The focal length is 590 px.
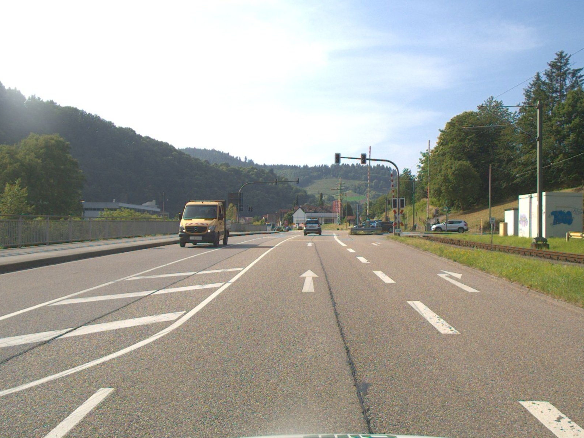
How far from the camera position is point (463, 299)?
10524 millimetres

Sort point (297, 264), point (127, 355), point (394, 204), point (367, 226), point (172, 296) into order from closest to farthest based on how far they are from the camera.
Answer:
1. point (127, 355)
2. point (172, 296)
3. point (297, 264)
4. point (394, 204)
5. point (367, 226)

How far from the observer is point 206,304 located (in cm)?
997

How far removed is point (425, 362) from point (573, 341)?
7.39 feet

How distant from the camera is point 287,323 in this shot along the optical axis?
325 inches

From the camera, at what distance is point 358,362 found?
20.0 ft

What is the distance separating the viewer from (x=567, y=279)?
10663 millimetres

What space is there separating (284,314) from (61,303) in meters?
3.84

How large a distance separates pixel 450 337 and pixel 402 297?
3.42 metres

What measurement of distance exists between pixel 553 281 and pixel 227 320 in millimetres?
6390

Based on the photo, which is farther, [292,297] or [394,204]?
[394,204]

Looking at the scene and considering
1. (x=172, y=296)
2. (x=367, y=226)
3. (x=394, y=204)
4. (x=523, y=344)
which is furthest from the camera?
(x=367, y=226)

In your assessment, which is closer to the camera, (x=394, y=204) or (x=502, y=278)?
(x=502, y=278)

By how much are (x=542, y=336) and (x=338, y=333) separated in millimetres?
2571

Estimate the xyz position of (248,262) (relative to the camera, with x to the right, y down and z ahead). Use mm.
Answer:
(-1391, 1327, 19096)

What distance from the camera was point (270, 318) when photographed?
8.69 m

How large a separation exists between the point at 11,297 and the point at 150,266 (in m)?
6.80

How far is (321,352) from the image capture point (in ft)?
21.4

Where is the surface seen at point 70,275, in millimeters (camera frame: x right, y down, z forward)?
(-5415, 1318, 14671)

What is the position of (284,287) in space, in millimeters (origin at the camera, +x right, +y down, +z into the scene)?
(-153, 1372, 12509)

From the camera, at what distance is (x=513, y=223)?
158ft

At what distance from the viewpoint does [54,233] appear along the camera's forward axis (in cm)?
2593

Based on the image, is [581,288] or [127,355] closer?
[127,355]
